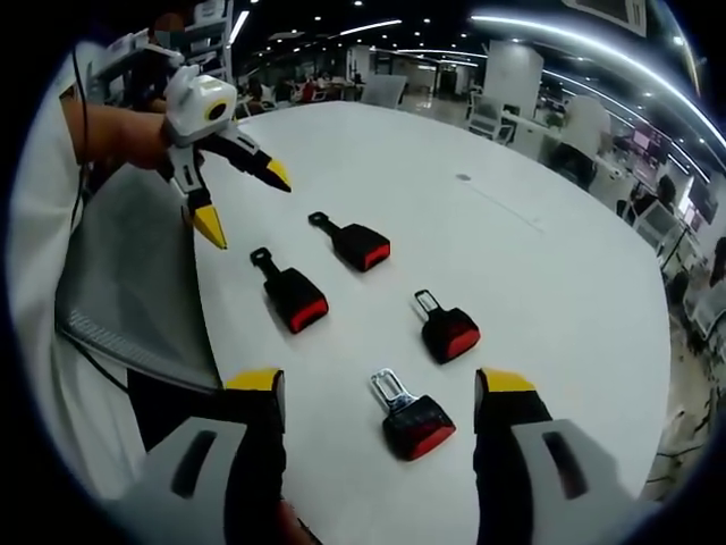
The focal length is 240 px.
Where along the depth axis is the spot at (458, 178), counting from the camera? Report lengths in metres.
Approximately 0.567 m
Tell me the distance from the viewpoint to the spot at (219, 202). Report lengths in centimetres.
Approximately 44.8 cm
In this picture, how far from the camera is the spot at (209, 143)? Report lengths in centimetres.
Approximately 21.5 cm
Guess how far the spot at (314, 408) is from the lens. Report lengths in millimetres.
Approximately 195 mm
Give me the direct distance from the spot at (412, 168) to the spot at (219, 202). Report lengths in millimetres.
Approximately 480 mm
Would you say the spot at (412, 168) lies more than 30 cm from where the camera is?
Yep
